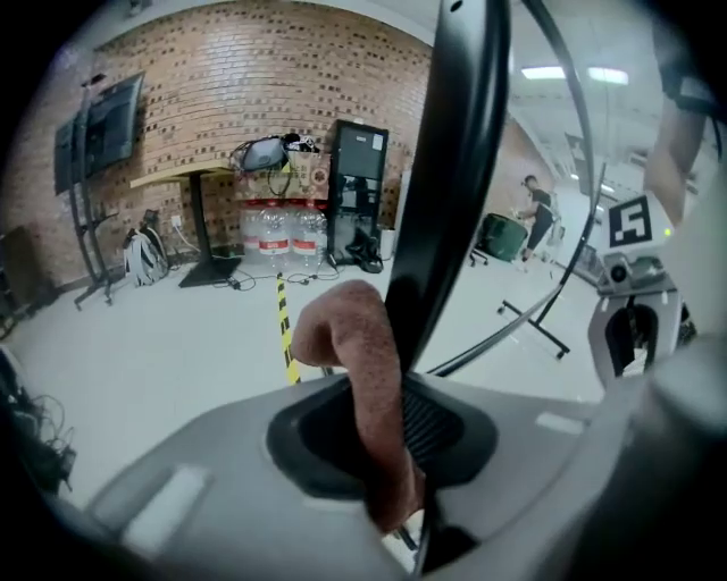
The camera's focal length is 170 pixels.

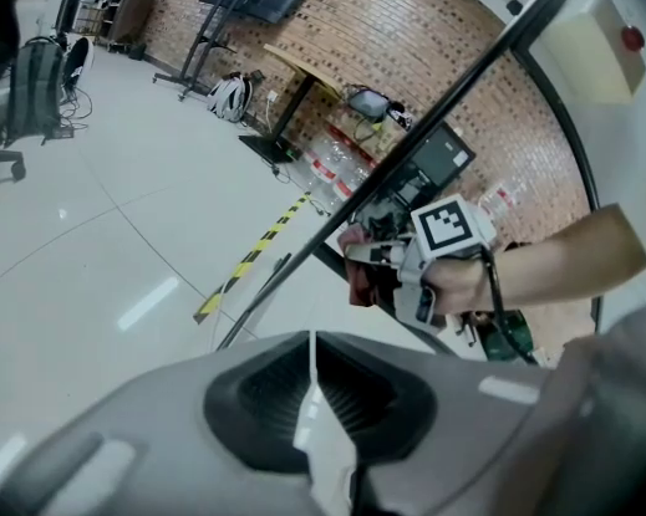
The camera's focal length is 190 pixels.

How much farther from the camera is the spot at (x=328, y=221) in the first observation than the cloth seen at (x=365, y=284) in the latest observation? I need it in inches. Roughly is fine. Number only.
31
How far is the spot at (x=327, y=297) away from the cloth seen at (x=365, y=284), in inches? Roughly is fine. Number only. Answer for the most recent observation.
21
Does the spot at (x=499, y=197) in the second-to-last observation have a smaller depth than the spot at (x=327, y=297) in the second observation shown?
no
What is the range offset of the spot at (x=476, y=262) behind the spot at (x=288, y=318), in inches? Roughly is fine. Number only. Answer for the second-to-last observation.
42
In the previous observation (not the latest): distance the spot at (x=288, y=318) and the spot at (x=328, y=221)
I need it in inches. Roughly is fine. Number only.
26
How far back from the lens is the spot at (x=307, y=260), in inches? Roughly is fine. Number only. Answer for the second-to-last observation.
43
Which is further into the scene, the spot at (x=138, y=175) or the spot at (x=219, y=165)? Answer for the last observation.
spot at (x=219, y=165)
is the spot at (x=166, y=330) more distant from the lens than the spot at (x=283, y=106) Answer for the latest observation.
no
